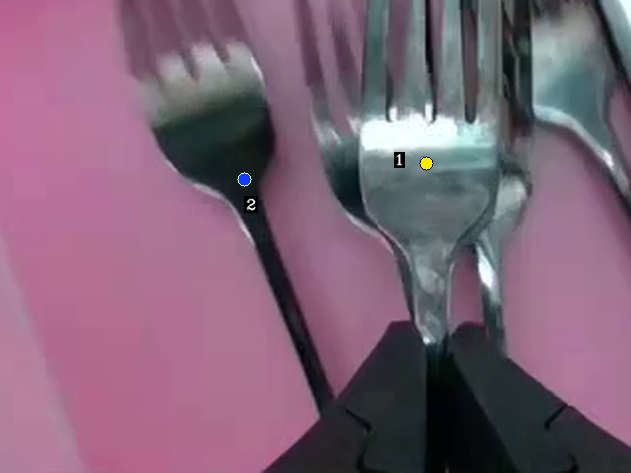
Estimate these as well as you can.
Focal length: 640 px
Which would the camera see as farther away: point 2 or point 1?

Point 2 is the farther one.

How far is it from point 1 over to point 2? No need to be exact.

Around 54 millimeters.

